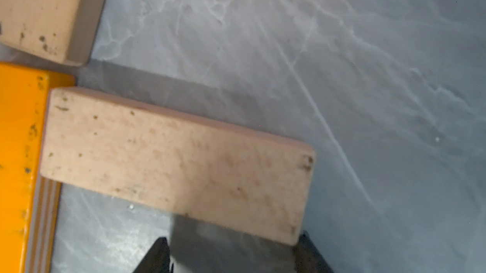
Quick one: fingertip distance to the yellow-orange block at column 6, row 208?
~8.1 cm
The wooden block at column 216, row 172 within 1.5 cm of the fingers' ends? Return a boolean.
False
